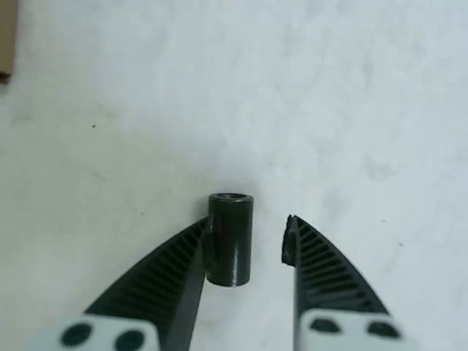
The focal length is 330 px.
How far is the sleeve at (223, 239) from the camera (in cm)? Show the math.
True size ~ 1.6 cm
Opposite edges: (207, 239), (250, 240)
Apparent size = sqrt((250 - 207)**2 + (240 - 239)**2) = 43 px
Depth = focal length * true size / apparent size = 330 * 1.6 / 43 = 12.3 cm
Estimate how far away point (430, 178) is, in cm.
14.7
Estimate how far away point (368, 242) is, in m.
0.148
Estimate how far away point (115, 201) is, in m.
0.133
